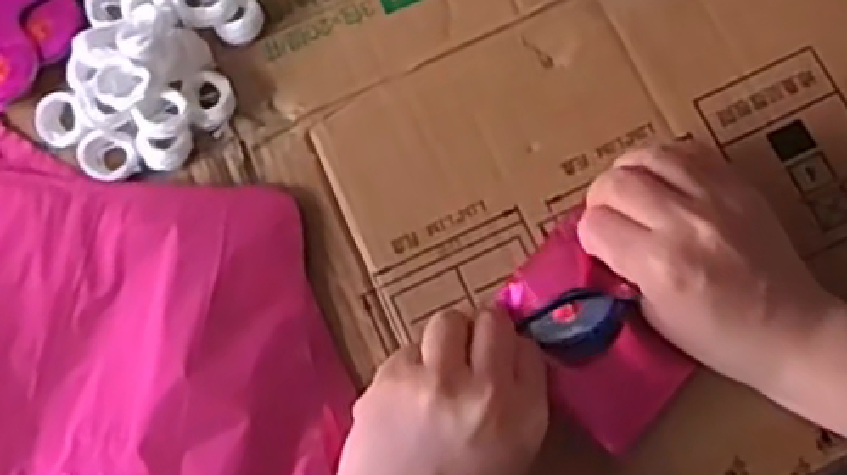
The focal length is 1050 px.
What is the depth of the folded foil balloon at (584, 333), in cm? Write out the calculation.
Edges: (527, 260), (654, 424)
Physical span: about 9.1 cm
Span in the image = sqrt((654 - 527)^2 + (424 - 260)^2) = 207 px
Depth = focal length * physical span / span in the image = 1050 * 9.1 / 207 = 46.2 cm
